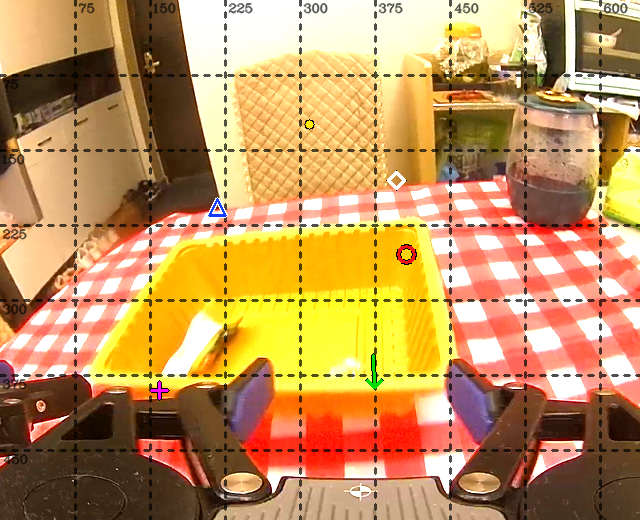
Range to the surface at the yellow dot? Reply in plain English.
About 44.4 inches.

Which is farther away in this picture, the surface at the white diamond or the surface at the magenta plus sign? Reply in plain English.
The surface at the white diamond is farther.

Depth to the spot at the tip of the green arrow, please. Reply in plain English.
Close to 9.1 inches.

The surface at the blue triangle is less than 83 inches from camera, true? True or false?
False

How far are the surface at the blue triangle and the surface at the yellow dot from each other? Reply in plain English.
Somewhere around 65.5 inches.

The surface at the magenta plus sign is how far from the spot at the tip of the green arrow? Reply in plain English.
roughly 5.8 inches

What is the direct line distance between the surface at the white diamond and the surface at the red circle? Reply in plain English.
41.7 inches or so.

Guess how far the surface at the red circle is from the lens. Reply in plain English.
Depth: 15.4 inches.

